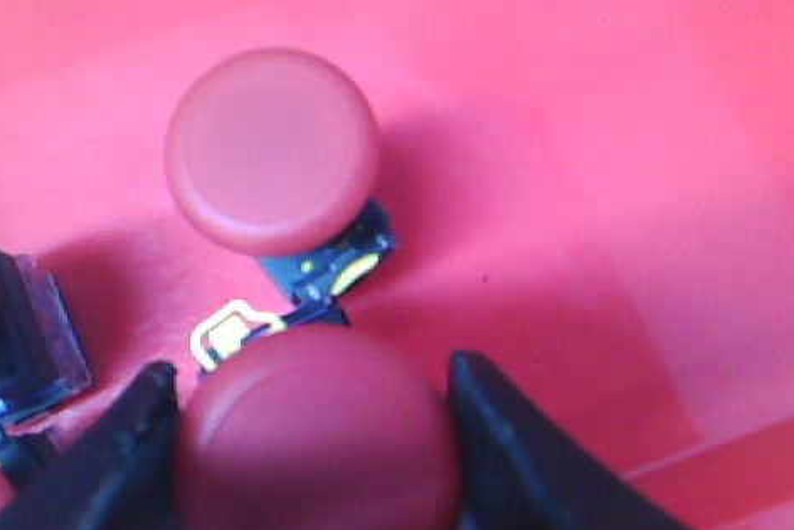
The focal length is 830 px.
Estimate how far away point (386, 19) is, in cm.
23.2
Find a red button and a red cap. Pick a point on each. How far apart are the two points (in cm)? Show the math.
Red button: at (317, 485), depth ≈ 9.0 cm
Red cap: at (271, 143), depth ≈ 14.3 cm
Offset across the image ≈ 4.1 cm
Depth offset = 14.3 - 9.0 = 5.3 cm
Distance = √(offset across the image² + depth offset²) = √(4.1² + 5.3²) = 6.7 cm
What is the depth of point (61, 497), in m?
0.08
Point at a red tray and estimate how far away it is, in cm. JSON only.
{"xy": [586, 12], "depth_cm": 22.7}
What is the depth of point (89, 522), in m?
0.07
